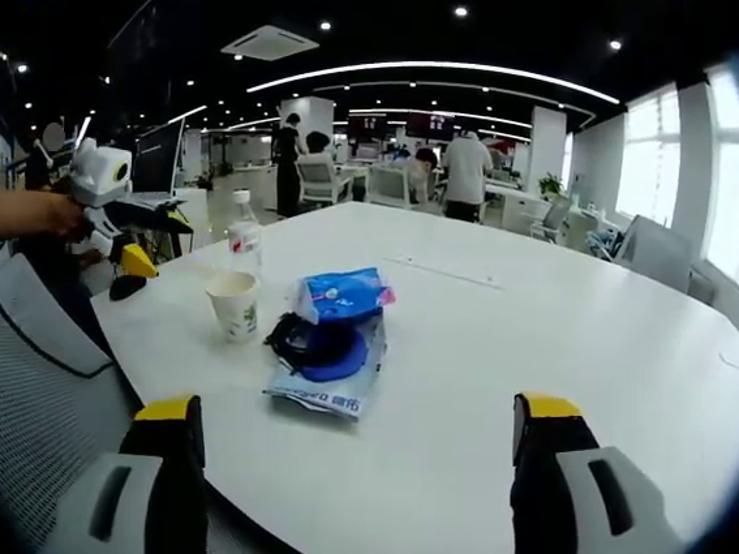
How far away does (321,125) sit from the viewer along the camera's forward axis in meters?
5.38

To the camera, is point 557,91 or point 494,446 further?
point 557,91

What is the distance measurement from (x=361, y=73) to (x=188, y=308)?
583.7 cm

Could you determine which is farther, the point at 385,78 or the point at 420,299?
the point at 385,78

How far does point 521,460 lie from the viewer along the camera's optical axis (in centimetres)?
6.5

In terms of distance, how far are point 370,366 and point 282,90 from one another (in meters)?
6.54

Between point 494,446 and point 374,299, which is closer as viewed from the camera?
point 494,446

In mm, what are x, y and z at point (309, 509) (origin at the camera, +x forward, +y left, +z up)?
(161, 46, -188)

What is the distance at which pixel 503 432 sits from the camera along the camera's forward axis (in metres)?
0.24

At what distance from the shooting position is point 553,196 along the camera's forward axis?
2848 mm

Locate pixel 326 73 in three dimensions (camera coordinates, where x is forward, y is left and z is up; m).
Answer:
(4.025, 0.738, 3.751)

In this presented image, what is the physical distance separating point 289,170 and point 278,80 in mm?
2649

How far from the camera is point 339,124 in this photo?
220.92 inches

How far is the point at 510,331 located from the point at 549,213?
266.0 centimetres

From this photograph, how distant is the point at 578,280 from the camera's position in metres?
0.64

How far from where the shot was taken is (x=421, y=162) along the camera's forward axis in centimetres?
241.7

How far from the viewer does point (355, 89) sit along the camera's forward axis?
16.813 ft
